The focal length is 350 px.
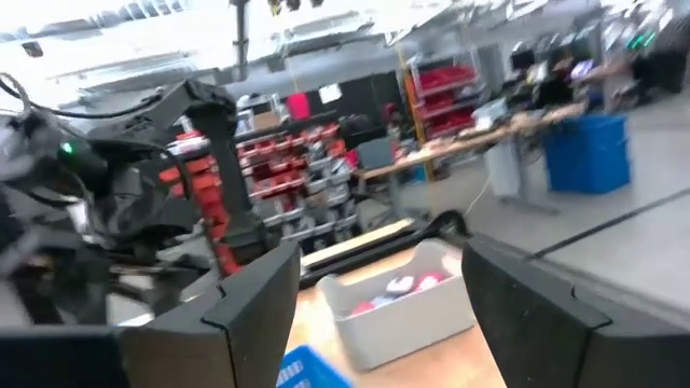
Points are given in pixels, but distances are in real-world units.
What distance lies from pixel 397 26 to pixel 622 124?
10.946 ft

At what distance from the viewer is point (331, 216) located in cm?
239.7

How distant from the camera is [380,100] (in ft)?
17.09

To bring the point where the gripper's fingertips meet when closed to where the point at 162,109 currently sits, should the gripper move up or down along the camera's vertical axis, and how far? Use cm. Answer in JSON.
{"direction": "up", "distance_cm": 14.2}

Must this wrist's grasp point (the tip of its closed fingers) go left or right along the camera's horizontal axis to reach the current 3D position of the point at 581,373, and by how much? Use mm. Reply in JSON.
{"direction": "right", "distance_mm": 30}

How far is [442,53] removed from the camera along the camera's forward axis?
17.281 ft

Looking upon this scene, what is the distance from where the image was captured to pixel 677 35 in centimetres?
491.8

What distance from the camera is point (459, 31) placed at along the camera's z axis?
5.22 meters

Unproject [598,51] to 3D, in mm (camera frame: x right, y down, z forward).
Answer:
(3793, -2165, 5139)

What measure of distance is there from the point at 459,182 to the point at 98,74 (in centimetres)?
488.3

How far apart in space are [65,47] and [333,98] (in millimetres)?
3173

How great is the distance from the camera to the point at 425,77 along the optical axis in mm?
5275

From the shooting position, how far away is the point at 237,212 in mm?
660

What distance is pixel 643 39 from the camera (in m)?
5.00

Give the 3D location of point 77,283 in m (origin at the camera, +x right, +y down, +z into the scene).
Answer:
(-0.239, 0.079, 0.304)

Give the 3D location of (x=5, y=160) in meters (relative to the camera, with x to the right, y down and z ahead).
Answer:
(-0.321, -0.033, 0.323)

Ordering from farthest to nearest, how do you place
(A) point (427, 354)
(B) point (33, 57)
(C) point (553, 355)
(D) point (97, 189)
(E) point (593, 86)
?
(E) point (593, 86)
(B) point (33, 57)
(A) point (427, 354)
(D) point (97, 189)
(C) point (553, 355)

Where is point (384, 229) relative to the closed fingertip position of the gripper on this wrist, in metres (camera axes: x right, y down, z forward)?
(0.091, 0.071, 0.817)

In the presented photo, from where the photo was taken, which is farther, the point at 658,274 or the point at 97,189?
the point at 658,274

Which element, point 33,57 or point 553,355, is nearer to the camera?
point 553,355

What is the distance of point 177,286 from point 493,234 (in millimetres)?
2716

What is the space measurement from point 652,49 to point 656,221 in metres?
4.38

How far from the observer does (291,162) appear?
7.534 ft

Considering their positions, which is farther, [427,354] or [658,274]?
[658,274]

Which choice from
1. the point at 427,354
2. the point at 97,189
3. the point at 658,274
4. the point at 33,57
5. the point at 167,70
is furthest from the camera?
the point at 167,70

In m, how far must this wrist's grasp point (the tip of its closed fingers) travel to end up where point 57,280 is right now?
0.33

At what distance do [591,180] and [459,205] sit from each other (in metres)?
1.16
